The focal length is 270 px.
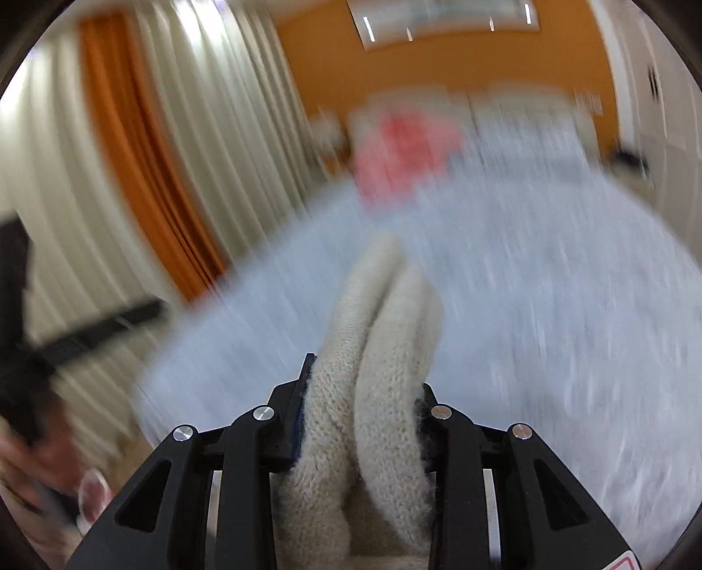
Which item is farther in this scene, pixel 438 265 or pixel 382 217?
pixel 382 217

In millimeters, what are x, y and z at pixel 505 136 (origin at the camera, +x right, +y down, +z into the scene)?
(849, -881, 1146)

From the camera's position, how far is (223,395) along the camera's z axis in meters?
0.527

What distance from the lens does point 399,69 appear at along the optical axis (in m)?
1.532

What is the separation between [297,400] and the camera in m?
0.088

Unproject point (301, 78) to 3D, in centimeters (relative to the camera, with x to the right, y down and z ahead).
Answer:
(-46.9, -197.4, 186.7)

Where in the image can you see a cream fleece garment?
(386, 333)

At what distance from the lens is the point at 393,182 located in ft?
4.072

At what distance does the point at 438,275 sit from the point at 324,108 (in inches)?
86.12

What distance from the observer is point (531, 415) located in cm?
31.3

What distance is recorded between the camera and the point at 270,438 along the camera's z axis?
7.4cm

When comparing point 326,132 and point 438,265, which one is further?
point 326,132

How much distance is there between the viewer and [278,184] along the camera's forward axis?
1.927 m

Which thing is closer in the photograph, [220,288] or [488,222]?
[488,222]

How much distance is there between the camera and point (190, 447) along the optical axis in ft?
0.201

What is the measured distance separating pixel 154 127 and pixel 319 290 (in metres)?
1.339

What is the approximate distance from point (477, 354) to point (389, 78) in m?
2.159

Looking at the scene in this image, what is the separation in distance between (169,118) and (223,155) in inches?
18.62
